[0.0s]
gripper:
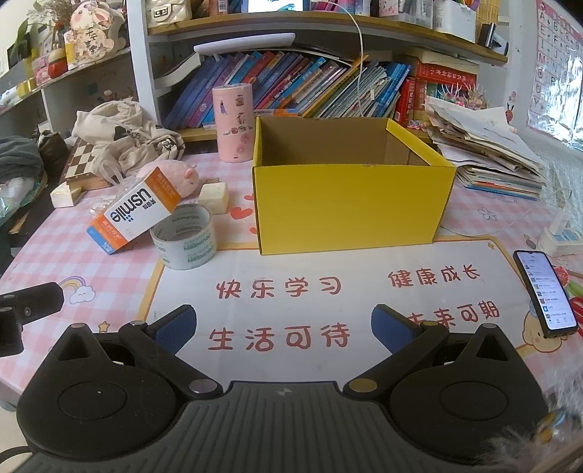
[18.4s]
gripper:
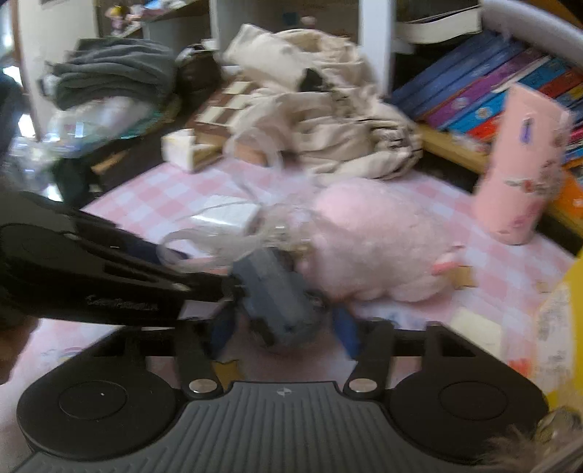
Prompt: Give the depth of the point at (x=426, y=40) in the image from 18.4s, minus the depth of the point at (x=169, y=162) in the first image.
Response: -16.4cm

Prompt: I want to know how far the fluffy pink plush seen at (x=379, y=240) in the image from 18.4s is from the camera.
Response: 14.9cm

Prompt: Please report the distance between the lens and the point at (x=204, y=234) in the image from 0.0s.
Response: 31.3cm

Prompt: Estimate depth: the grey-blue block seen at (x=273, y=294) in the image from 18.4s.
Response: 12.6cm

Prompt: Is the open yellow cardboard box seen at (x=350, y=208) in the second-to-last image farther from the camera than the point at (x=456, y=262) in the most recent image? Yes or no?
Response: yes

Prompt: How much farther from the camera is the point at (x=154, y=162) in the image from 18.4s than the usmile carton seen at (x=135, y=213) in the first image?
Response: 6.2cm

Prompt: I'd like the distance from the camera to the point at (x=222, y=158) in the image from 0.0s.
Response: 56.3cm

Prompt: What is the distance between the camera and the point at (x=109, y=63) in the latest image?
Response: 28.0cm

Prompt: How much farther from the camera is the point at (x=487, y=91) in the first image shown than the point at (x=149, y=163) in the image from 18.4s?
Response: 17.5cm

